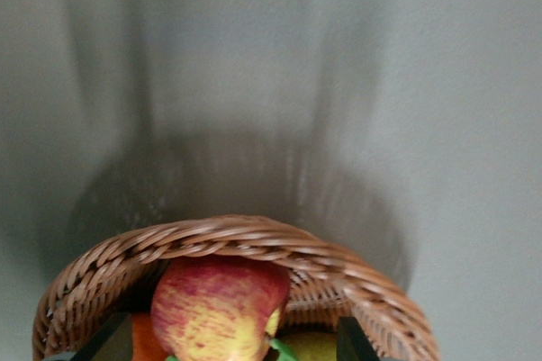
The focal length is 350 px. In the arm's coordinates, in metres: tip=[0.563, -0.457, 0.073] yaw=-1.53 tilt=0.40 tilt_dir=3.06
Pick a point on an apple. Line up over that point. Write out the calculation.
Apple: pixel (219, 317)
Going straight down, the gripper lands at: (234, 339)
Error right in the picture ≈ -0.006 m
Error up in the picture ≈ 0.013 m
Picture right, in the arm's axes = (cos(yaw), sin(yaw)) = (cos(-1.53), sin(-1.53)) = (0.041, -0.999)
Picture up, in the arm's axes = (-sin(yaw), cos(yaw)) = (0.999, 0.041)
Move = error right × picture right + error up × picture up = -0.006 × (0.041, -0.999) + 0.013 × (0.999, 0.041) = (0.013, 0.007) m
Goal = tip + move = (0.563, -0.457) + (0.013, 0.007) = (0.576, -0.450) m
Length of the move = √(0.013² + 0.007²) = 0.015 m
Already lined up (within 0.02 m)? 0.015 < 0.02, so yes
